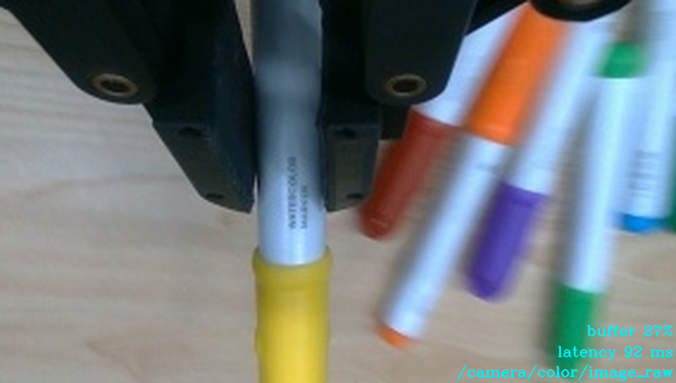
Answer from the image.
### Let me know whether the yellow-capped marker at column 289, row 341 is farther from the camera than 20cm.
no

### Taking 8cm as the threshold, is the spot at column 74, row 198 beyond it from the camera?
yes

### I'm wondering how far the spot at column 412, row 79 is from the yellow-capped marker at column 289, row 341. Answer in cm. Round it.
7

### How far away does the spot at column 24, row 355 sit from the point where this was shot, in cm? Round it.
20

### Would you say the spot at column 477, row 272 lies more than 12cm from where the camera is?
yes

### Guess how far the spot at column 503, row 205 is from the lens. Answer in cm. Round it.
18

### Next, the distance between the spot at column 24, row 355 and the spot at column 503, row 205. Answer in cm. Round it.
19

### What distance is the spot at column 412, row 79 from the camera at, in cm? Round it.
7

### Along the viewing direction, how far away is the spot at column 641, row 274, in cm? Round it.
21

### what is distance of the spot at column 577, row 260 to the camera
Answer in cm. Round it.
19

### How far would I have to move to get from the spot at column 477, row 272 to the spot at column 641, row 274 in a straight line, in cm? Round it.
8

